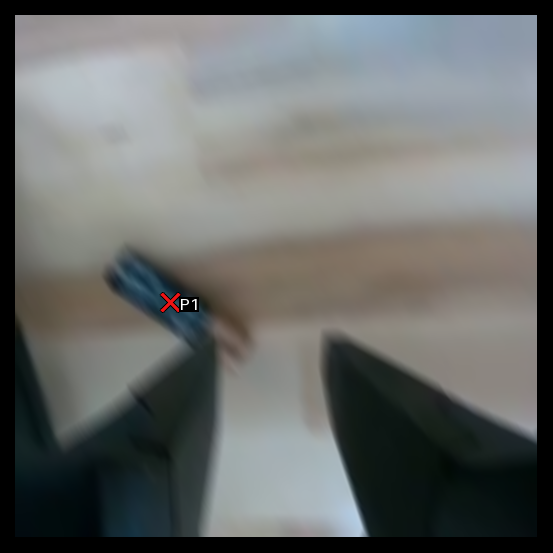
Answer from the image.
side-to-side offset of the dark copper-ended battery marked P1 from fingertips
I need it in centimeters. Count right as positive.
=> -2.8
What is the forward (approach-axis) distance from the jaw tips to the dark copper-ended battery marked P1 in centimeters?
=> 4.2
